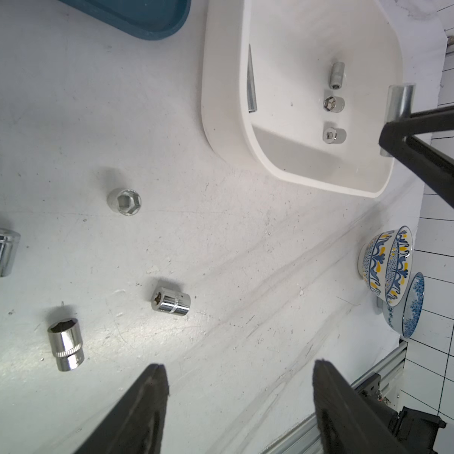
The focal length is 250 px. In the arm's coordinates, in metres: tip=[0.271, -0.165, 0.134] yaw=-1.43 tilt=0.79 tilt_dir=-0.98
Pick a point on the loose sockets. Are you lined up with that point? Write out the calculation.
Loose sockets: pixel (171, 300)
Where the gripper would land if it went straight down: (119, 282)
Gap right in the image ≈ 0.033 m
Gap up in the image ≈ -0.017 m
Image right, in the arm's axes = (cos(yaw), sin(yaw)) = (cos(-1.43), sin(-1.43)) = (0.140, -0.990)
Image up, in the arm's axes = (-sin(yaw), cos(yaw)) = (0.990, 0.140)
Move = gap right × image right + gap up × image up = 0.033 × (0.140, -0.990) + (-0.017) × (0.990, 0.140) = (-0.012, -0.035) m
Goal = tip + move = (0.271, -0.165) + (-0.012, -0.035) = (0.259, -0.200) m
Distance to move = √((-0.012)² + (-0.035)²) = 0.037 m
Lined up (within 0.02 m)? 0.037 ≥ 0.02, so no
